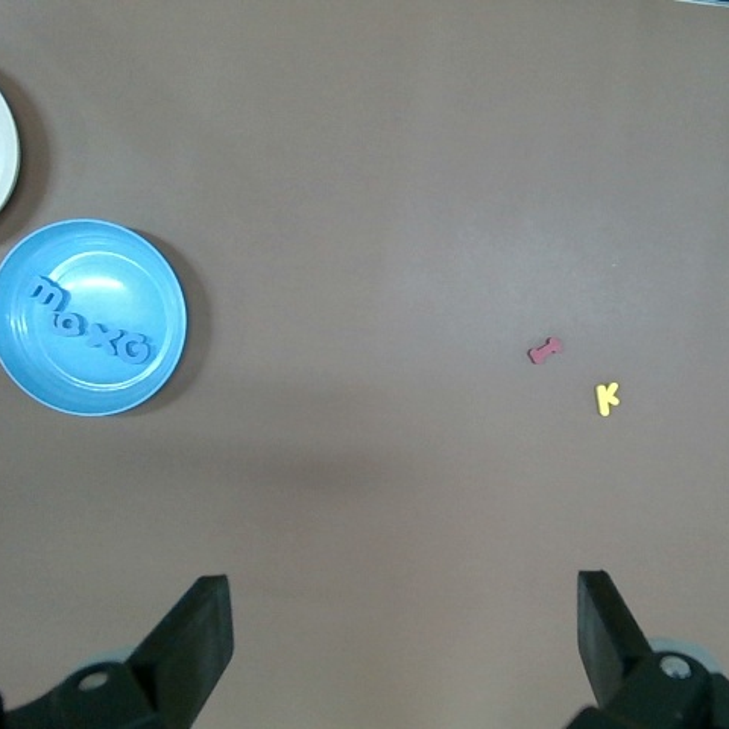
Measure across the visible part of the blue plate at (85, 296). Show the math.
Actual size ~ 19.8 cm
Opposite edges: (87, 220), (87, 415)
Size in pixels = 415 - 220 = 195 px
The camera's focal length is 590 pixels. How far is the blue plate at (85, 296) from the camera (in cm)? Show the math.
Distance = focal length * actual size / size in pixels = 590 * 19.8 / 195 = 59.9 cm
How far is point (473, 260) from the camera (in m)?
0.618
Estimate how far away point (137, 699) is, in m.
0.098
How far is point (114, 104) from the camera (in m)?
0.599
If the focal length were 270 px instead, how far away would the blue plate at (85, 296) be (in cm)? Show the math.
Distance = focal length * actual size / size in pixels = 270 * 19.8 / 195 = 27.4 cm
